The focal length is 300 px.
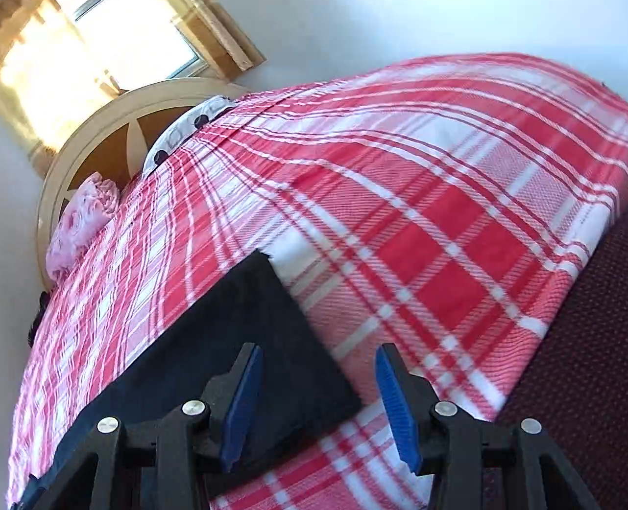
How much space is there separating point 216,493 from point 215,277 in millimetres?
172

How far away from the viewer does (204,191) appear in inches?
22.40

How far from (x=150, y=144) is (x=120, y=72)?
554mm

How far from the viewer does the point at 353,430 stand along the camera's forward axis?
0.466ft

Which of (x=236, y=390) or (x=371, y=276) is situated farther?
(x=371, y=276)

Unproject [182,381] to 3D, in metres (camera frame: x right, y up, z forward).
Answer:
(-0.088, -0.083, 0.174)

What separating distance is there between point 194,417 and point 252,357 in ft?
0.117

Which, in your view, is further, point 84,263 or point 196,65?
point 196,65

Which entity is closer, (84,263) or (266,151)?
(266,151)

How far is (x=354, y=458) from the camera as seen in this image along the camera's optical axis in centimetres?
13.2

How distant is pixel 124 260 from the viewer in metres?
0.575

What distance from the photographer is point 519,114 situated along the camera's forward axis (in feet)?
0.675

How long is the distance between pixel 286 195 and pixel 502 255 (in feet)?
0.627

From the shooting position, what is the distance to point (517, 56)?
0.307 metres

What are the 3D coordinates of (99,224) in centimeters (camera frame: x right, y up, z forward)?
(-98.6, 15.3, 112.3)

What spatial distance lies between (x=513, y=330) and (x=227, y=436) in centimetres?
14.8

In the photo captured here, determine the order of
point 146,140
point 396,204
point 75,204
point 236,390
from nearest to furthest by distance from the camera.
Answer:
1. point 236,390
2. point 396,204
3. point 75,204
4. point 146,140

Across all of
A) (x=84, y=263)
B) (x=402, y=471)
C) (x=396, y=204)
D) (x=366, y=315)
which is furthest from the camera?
(x=84, y=263)

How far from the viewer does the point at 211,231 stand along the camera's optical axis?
359 mm

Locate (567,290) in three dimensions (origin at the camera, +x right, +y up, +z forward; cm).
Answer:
(14.0, -1.7, 12.2)

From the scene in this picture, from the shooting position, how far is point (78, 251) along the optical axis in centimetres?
110.4

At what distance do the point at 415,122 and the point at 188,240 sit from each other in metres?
0.334

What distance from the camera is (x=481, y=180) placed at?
188mm
